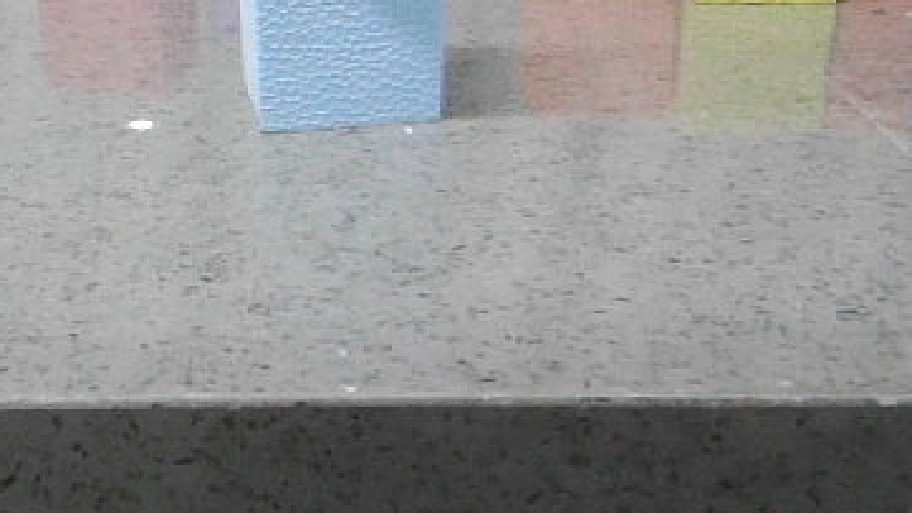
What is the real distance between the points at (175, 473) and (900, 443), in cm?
15.1
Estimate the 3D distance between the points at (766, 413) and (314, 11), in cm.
18.9
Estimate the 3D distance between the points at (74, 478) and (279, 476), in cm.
4.3
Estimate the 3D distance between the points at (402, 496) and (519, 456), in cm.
2.6
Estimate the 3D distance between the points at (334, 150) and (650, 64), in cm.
21.3
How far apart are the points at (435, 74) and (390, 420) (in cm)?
16.3
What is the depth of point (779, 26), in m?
0.532
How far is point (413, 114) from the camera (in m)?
0.399
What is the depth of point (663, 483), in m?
0.262
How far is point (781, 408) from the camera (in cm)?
25.6
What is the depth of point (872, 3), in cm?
53.5
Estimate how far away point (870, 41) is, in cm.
54.2
